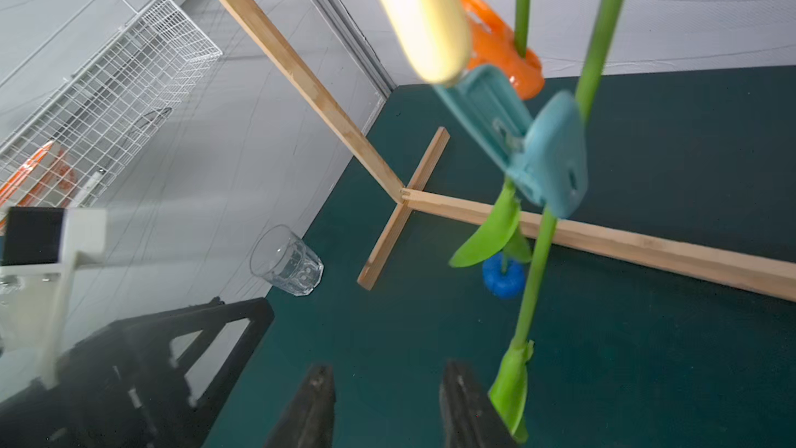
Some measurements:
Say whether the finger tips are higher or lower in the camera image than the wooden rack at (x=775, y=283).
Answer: lower
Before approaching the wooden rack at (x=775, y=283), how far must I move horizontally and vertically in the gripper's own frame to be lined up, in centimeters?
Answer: right: 30.3 cm, down: 10.8 cm
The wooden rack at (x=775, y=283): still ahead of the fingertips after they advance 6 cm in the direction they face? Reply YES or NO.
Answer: YES
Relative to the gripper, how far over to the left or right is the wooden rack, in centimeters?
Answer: right: 30.3 cm
